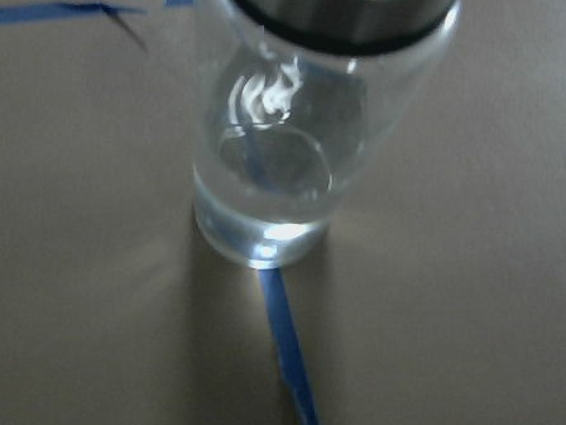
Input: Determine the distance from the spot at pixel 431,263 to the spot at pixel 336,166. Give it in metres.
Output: Looks like 0.110 metres.
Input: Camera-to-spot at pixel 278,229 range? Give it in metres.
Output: 0.210 metres from the camera.
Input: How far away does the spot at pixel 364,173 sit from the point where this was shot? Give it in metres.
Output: Looks like 0.275 metres.
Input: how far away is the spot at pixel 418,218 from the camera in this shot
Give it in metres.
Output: That's 0.272 metres.
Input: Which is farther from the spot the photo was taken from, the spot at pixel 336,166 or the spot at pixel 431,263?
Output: I'd go with the spot at pixel 431,263.
